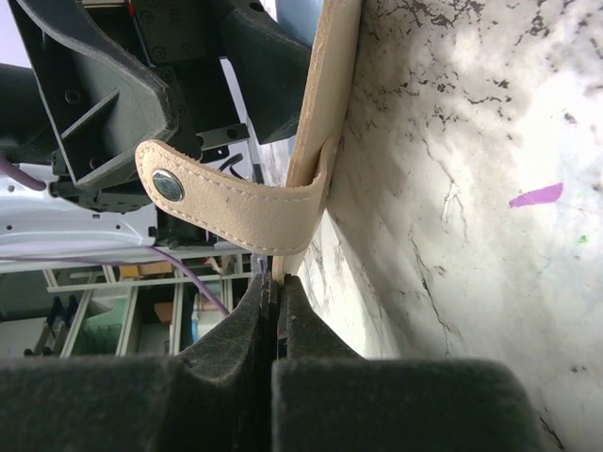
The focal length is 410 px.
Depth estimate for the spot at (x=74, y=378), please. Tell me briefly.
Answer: Approximately 0.032 m.
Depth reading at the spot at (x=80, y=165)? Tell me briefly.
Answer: It's about 0.172 m away.
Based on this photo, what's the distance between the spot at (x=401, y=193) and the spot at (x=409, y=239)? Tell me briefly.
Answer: Approximately 0.014 m.
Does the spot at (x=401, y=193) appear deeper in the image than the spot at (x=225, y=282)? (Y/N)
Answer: N.
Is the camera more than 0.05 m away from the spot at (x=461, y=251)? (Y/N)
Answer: Y.
